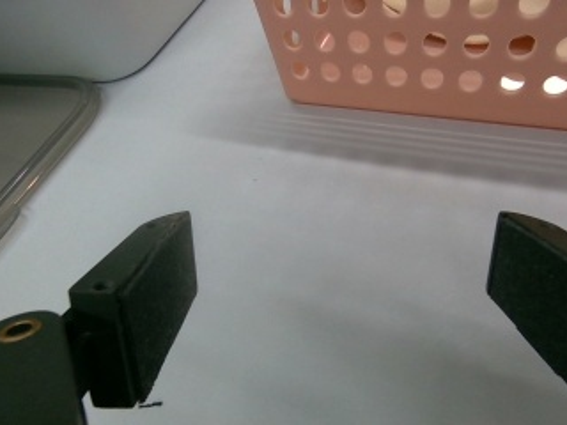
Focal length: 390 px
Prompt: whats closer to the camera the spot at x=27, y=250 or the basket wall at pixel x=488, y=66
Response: Comparing the spot at x=27, y=250 with the basket wall at pixel x=488, y=66, the nearer to the camera is the basket wall at pixel x=488, y=66.

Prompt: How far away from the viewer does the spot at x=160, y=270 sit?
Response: The camera is separated from the spot at x=160, y=270 by 80 millimeters.

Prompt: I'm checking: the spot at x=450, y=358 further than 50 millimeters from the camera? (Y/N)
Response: Y.

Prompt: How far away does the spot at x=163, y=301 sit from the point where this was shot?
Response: Relative to the camera, the spot at x=163, y=301 sits at a depth of 81 millimeters.

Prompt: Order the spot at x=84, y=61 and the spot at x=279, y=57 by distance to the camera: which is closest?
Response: Of the spot at x=84, y=61 and the spot at x=279, y=57, the lower depth value goes to the spot at x=279, y=57.

